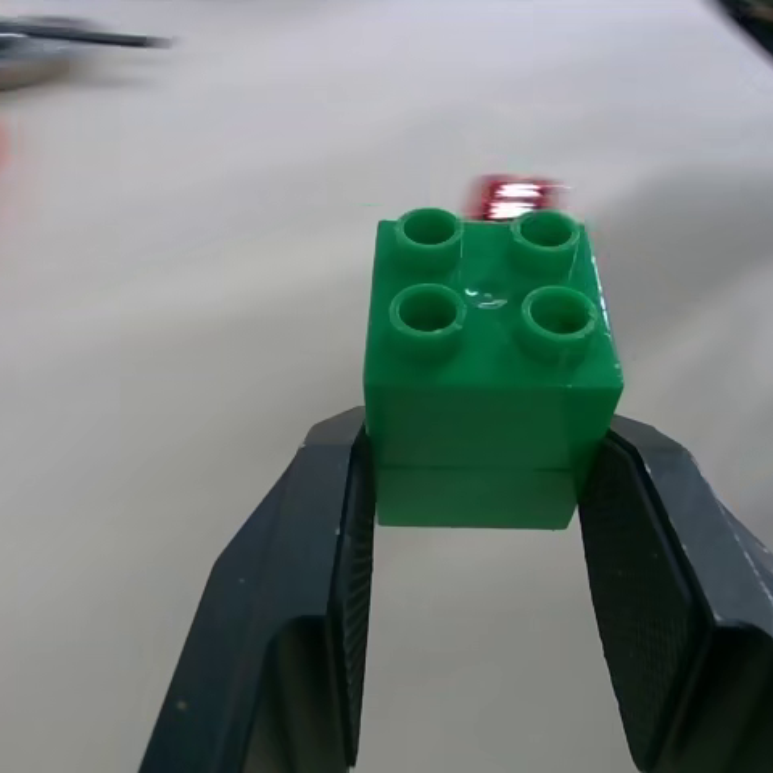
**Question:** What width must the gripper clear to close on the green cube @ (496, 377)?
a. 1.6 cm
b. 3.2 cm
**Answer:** b. 3.2 cm

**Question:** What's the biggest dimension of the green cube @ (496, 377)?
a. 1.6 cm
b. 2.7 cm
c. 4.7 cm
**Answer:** c. 4.7 cm

